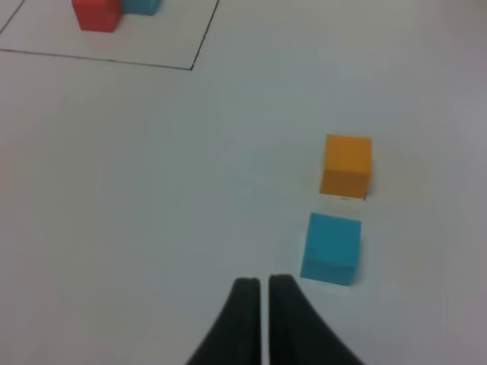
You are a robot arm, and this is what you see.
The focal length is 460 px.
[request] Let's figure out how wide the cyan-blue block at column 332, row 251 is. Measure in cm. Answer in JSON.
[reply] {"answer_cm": 4.0}
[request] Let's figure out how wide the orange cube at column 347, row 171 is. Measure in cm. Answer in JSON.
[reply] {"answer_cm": 3.9}
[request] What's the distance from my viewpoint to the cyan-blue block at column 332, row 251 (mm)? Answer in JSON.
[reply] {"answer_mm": 351}
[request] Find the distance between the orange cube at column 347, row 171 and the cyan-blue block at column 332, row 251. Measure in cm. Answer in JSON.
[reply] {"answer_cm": 7.8}
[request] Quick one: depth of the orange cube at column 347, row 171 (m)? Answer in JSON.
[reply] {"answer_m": 0.393}
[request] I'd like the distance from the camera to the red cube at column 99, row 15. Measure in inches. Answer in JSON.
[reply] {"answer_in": 21.1}
